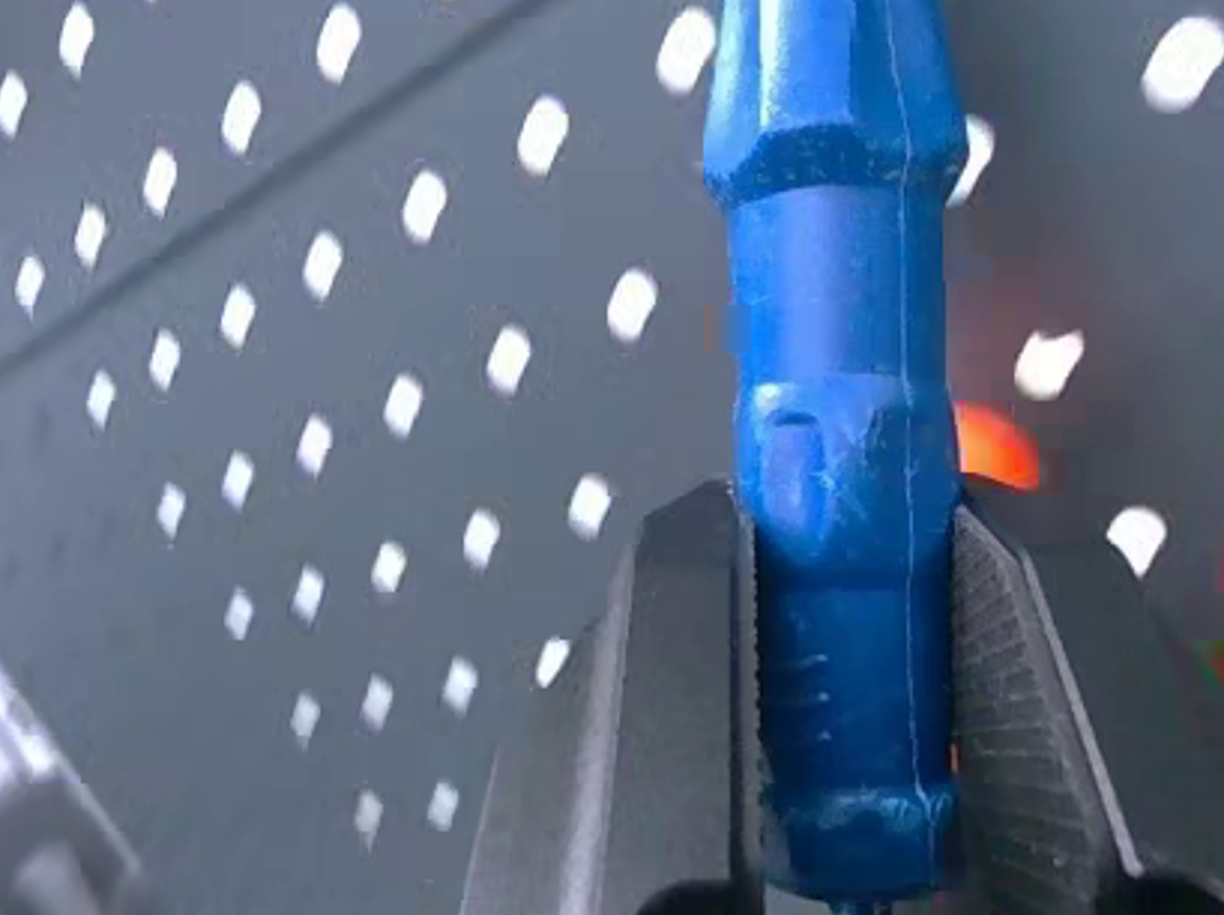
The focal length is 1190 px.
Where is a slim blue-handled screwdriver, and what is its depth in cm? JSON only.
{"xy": [839, 435], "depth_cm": 8.9}
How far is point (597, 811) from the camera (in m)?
0.062
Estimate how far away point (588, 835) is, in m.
0.061
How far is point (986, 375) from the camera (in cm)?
13.9
